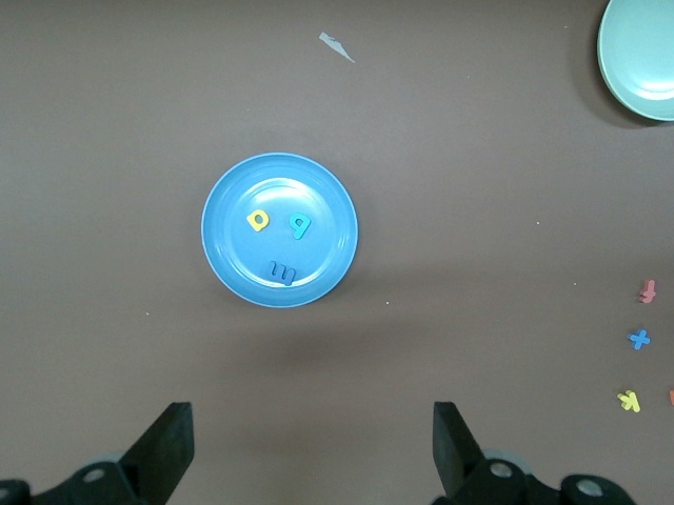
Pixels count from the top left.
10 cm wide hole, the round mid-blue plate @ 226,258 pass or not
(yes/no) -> no
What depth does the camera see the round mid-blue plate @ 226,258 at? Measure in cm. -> around 53.0 cm
